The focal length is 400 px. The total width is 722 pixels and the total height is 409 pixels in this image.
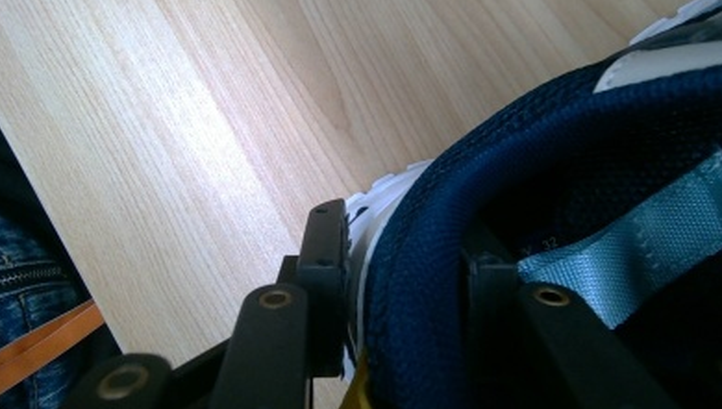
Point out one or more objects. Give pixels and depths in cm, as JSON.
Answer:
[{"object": "sneaker", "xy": [563, 139], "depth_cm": 6.8}]

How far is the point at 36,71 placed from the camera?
16.4 cm

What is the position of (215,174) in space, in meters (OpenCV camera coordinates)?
(-0.057, -0.012, 0.157)

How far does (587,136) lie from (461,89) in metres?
0.089

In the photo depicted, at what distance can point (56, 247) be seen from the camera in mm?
252

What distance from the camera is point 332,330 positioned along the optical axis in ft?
0.256

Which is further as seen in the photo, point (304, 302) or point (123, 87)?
point (123, 87)

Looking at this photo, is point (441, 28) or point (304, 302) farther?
point (441, 28)

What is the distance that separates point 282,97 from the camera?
0.512 feet

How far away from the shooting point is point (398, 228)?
73mm

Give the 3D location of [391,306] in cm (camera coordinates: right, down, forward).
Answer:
(0.5, 1.6, 6.5)

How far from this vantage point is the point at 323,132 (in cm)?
15.4

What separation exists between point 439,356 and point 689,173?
0.190 ft

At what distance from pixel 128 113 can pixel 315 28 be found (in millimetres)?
83

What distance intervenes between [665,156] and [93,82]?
19.2 centimetres

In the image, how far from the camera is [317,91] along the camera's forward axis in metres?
0.155

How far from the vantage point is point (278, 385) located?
0.052 metres
